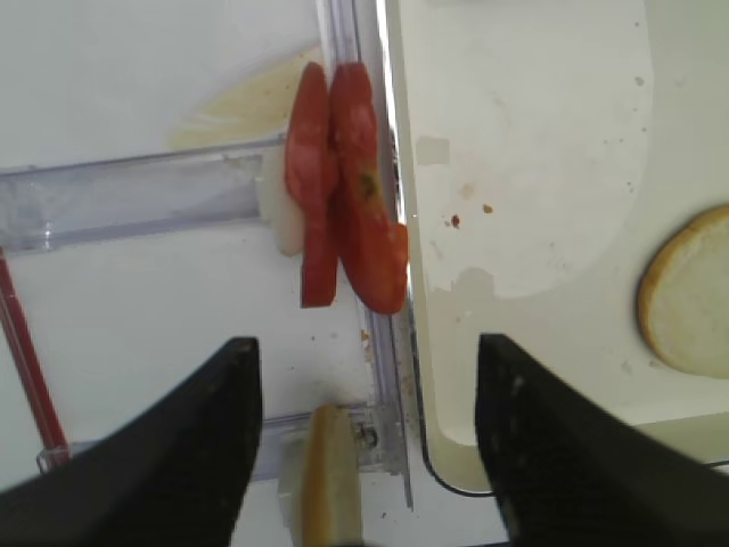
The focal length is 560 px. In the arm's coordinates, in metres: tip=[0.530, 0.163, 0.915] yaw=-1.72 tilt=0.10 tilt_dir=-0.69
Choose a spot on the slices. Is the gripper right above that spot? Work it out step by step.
Slices: pixel (343, 188)
Where the gripper would land: (354, 258)
Offset right in the image ~ -0.004 m
Offset up in the image ~ 0.025 m
Image right, in the arm's axes = (cos(yaw), sin(yaw)) = (cos(-1.72), sin(-1.72)) = (-0.149, -0.989)
Image up, in the arm's axes = (-sin(yaw), cos(yaw)) = (0.989, -0.149)
Move = offset right * image right + offset up * image up = -0.004 * (-0.149, -0.989) + 0.025 * (0.989, -0.149) = (0.025, 0.000) m
Target = tip + move = (0.530, 0.163) + (0.025, 0.000) = (0.555, 0.163) m
Distance to move = sqrt(0.025**2 + 0.000**2) = 0.025 m
Lined up (within 0.02 m)? 0.025 >= 0.02, so no
